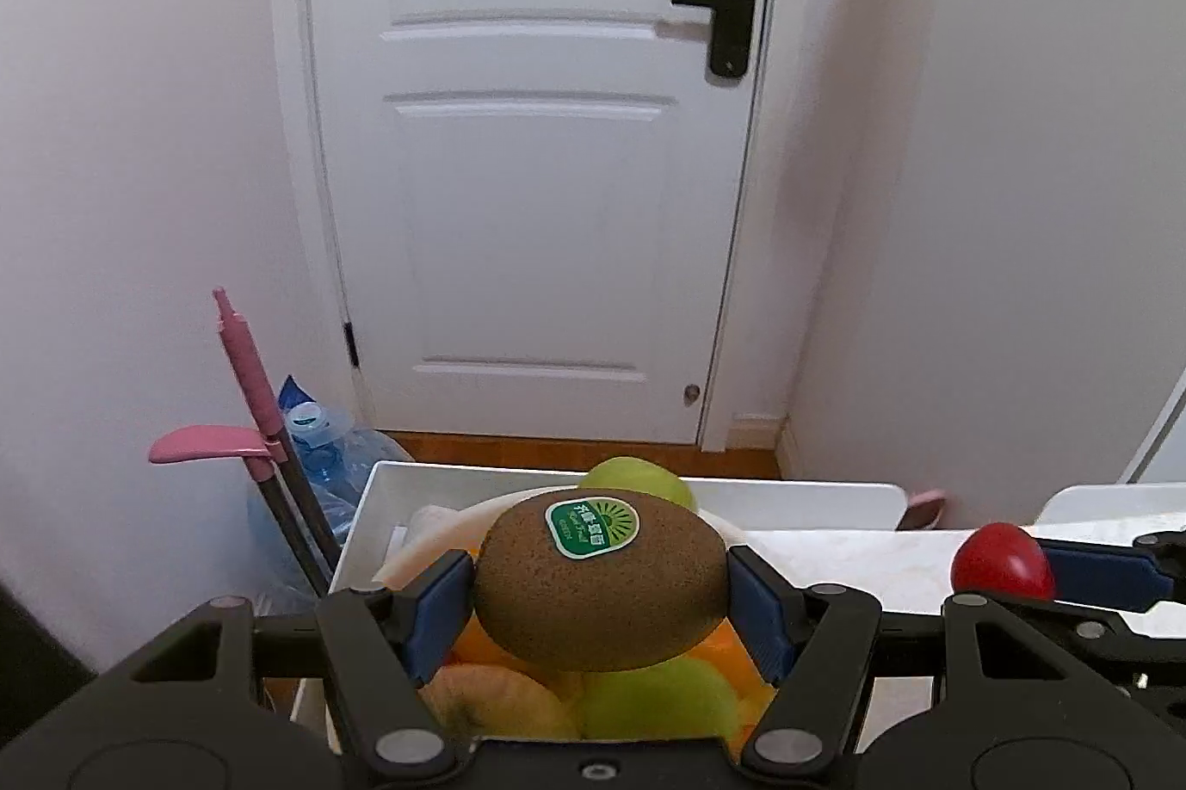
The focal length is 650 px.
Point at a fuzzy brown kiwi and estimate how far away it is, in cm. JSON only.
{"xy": [630, 606], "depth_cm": 12.7}
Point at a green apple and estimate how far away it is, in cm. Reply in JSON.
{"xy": [677, 699], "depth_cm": 18.0}
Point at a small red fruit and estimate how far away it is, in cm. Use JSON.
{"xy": [997, 558], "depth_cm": 14.7}
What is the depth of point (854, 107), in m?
0.932
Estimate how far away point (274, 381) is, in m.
1.036
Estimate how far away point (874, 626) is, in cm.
8.7
